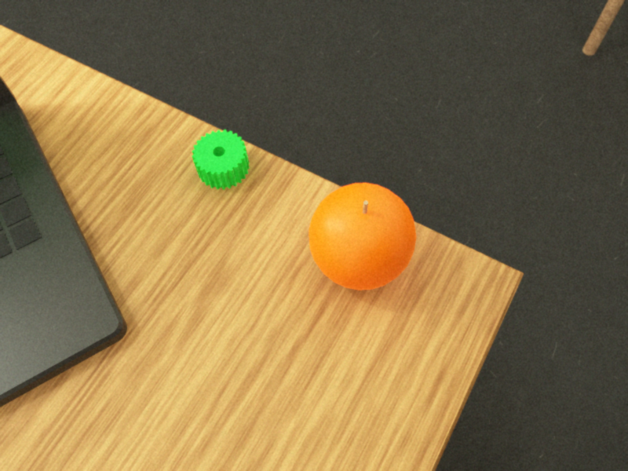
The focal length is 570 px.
Determine whether the gear @ (220,159) is positioned at a distance of less than 60 cm from the camera. Write 1 for yes and 0 for no. 1
Check: the spot at (40,253) nearer than 63 cm to camera? Write 1 for yes and 0 for no. 1
In this picture, how far from the camera is the spot at (319,103)? The z-distance from the camera to the spot at (319,103) is 125.3 cm.
Calculate the distance from the gear @ (220,159) to the spot at (260,144). The spot at (260,144) lies at a distance from the gear @ (220,159) of about 84.3 cm.
What's the camera depth reading for the spot at (461,339)? From where the picture was taken, the spot at (461,339) is about 33.8 cm away.
